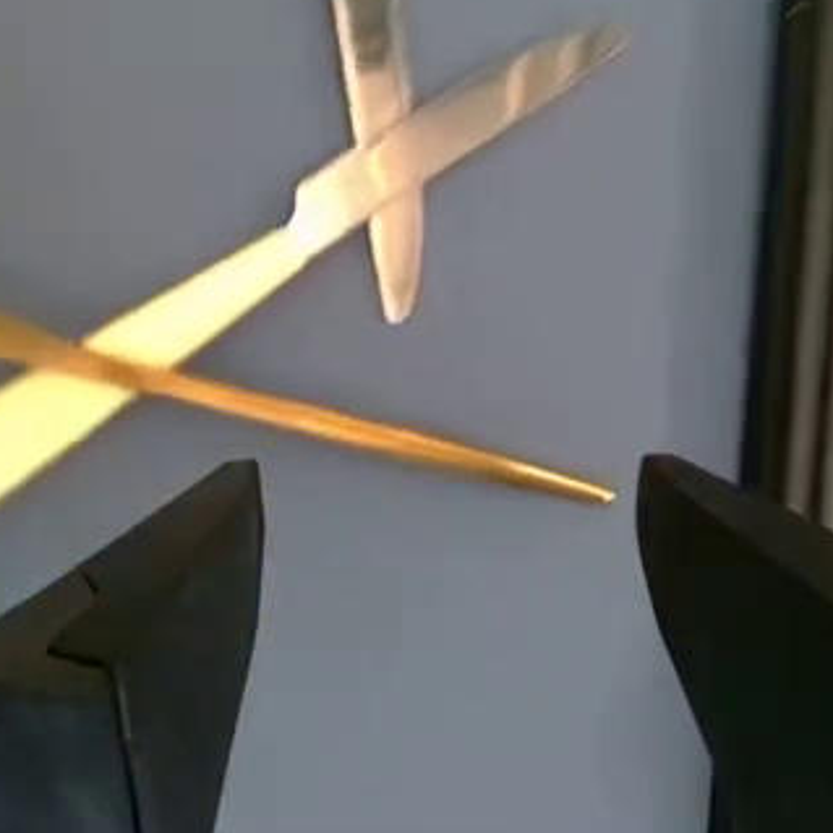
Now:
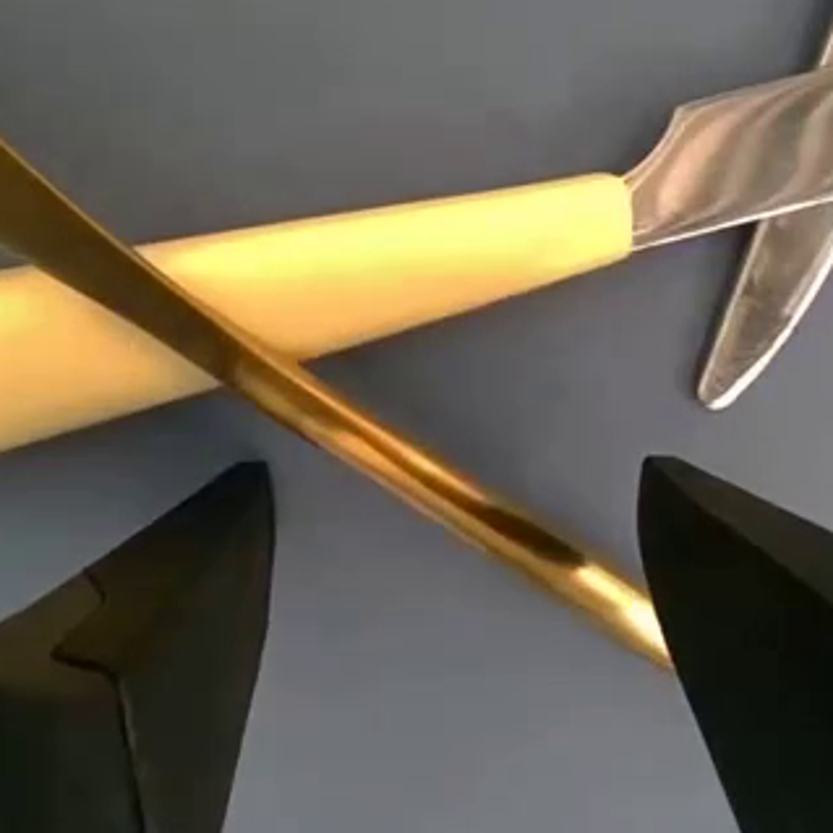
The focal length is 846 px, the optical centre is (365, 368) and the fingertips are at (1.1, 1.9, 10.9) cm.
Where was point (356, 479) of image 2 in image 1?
[241, 423]
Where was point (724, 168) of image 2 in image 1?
[337, 206]
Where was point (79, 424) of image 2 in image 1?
[77, 439]
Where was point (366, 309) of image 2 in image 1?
[194, 329]
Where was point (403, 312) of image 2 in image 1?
[211, 324]
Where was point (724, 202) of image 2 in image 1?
[345, 222]
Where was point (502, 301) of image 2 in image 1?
[260, 307]
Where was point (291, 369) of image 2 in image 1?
[173, 375]
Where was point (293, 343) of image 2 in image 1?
[167, 361]
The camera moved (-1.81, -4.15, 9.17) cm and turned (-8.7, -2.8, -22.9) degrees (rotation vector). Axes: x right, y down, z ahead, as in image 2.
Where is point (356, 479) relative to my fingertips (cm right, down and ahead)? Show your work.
In image 1: (241, 423)
Lens distortion: small
Without the rotation = (241, 423) rotated by (8.7, 2.8, 22.9) degrees = (295, 253)
Disparity in y = 253 - 479 = -226 px
Pixels from centre = 253 - 368 = -115 px
Depth = (focal length × move down - pixels from centre × move ahead) / disparity = (846 × (-4.15) - (-115) × 9.17) / (-226) = (-3510.9 - (-1054.55)) / (-226) = -2456.35 / (-226) = 10.9 cm
Right of the camera = (x - centre x) × depth / focal length = (356 - 365) × 10.9 / 846 = -0.1 cm
Down from the camera = (y - centre y) × depth / focal length = (479 - 368) × 10.9 / 846 = 1.4 cm
Offset = (right, down, depth) - fingertips = (-0.1, 1.4, 10.9) - (1.1, 1.9, 10.9) = (-1.2, -0.5, 0.0) cm
Is that point where the fingertips would close? yes
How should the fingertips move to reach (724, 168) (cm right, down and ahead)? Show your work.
In image 1: (337, 206)
Lens distortion: small
Without the rotation = (337, 206) rotated by (8.7, 2.8, 22.9) degrees = (471, 81)
Disparity in x = 471 - 724 = -253 px
Pixels from centre = 471 - 365 = 106 px
Depth = (focal length × move right - pixels from centre × move ahead) / disparity = (846 × (-1.81) - 106 × 9.17) / (-253) = (-1531.26 - 972.02) / (-253) = -2503.28 / (-253) = 9.9 cm
Right of the camera = (x - centre x) × depth / focal length = (724 - 365) × 9.9 / 846 = 4.2 cm
Down from the camera = (y - centre y) × depth / focal length = (168 - 368) × 9.9 / 846 = -2.3 cm
Offset = (right, down, depth) - fingertips = (4.2, -2.3, 9.9) - (1.1, 1.9, 10.9) = (3.1, -4.2, -1.0) cm
Is that point where the fingertips would close? no
